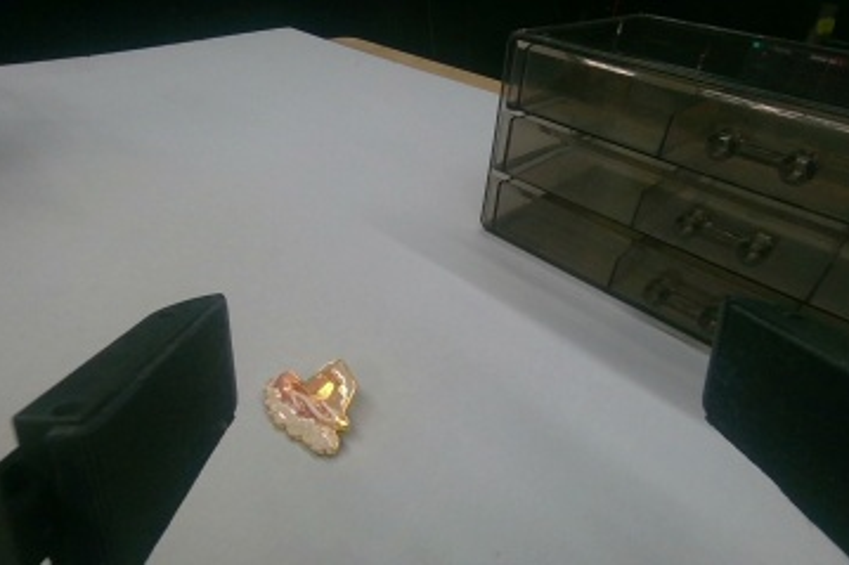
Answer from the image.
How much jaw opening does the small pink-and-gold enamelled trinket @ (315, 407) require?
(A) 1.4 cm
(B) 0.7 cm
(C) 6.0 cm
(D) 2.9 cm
D
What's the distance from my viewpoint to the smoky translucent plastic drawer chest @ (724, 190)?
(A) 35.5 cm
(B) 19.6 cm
B
